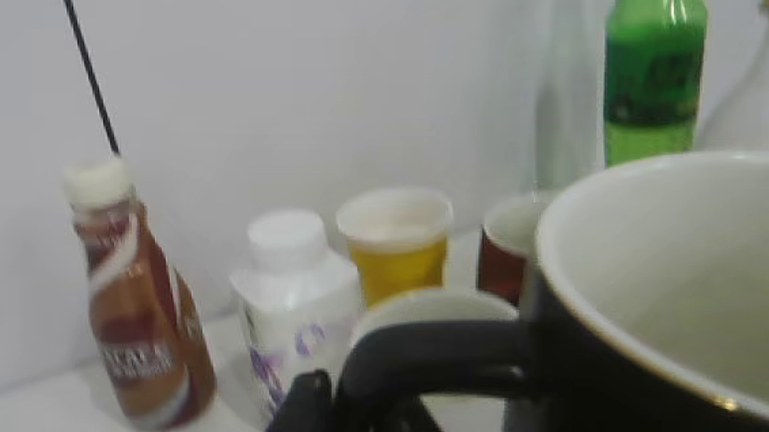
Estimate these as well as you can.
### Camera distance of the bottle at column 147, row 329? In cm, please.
Around 35.8 centimeters.

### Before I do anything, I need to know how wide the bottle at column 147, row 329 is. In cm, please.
Close to 5.0 centimeters.

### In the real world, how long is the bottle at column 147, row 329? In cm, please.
Estimated 15.4 centimeters.

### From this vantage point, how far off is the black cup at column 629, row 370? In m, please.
It's about 0.080 meters away.

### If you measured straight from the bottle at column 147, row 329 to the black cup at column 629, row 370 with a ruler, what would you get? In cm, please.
They're about 31.1 centimeters apart.

